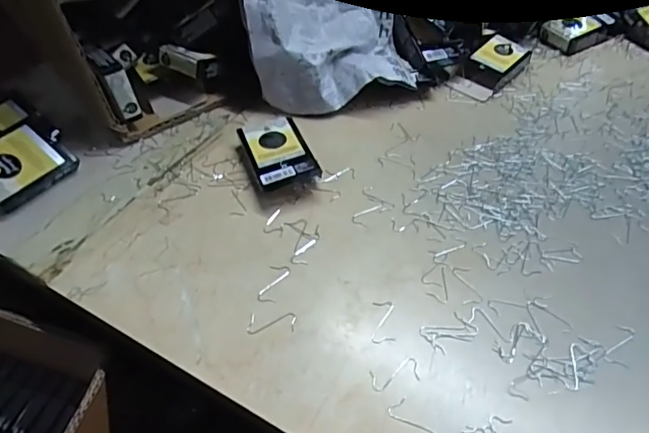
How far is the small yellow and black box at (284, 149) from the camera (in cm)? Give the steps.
Endpoints: (268, 121), (291, 183)
True size ≈ 6.3 cm
Size in pixels = √((291 - 268)² + (183 - 121)²) = 66 px
Focal length ≈ 490 px
Distance = focal length × true size / size in pixels = 490 × 6.3 / 66 = 46.8 cm
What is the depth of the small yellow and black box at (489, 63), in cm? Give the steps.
Endpoints: (461, 93), (519, 44)
True size ≈ 8.9 cm
Size in pixels = √((519 - 461)² + (93 - 44)²) = 76 px
Distance = focal length × true size / size in pixels = 490 × 8.9 / 76 = 57.4 cm
